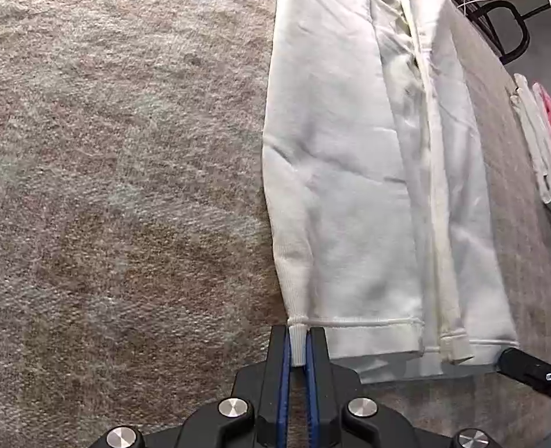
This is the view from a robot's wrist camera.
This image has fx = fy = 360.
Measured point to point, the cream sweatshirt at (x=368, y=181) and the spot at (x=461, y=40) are 38.0 centimeters apart.
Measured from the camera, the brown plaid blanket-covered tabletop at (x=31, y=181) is 10.1 centimeters away.
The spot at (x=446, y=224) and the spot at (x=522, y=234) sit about 20.8 centimeters from each other.
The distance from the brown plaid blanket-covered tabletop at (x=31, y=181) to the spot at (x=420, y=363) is 18.9 centimeters.
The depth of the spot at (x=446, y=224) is 20.0 centimeters.
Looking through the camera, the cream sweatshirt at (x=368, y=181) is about 17.9 centimeters away.
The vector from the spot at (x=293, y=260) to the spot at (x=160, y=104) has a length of 8.3 centimeters.
